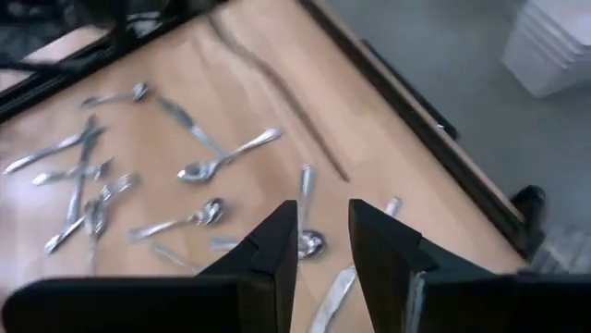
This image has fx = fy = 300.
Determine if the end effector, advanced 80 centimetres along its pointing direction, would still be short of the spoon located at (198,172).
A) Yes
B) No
B) No

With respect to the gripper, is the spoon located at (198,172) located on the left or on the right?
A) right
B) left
B) left

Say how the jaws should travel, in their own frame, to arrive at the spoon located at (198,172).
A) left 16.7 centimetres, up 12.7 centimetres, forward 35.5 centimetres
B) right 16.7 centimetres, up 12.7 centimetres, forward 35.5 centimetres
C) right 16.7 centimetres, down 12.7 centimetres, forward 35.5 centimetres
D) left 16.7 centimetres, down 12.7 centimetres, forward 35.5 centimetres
D) left 16.7 centimetres, down 12.7 centimetres, forward 35.5 centimetres

